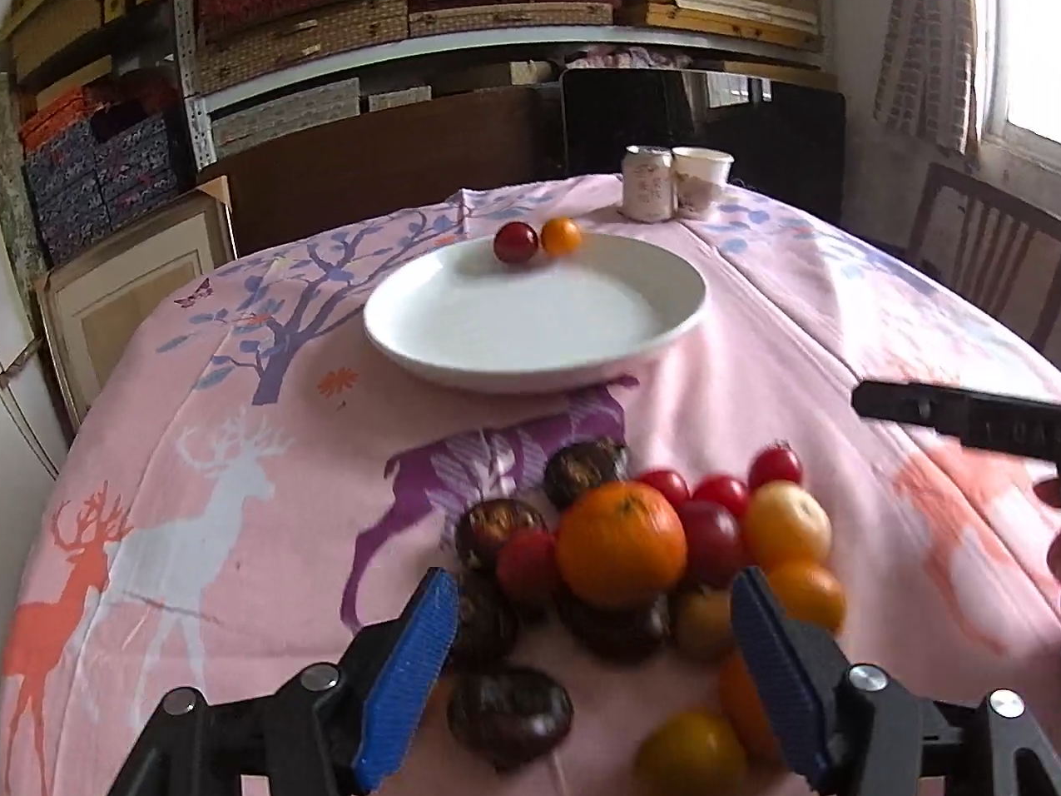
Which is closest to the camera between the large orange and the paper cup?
the large orange
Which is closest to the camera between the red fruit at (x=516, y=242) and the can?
the red fruit
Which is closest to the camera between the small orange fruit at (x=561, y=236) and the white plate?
the white plate
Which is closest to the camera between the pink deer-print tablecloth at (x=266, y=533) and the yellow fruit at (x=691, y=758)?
the yellow fruit
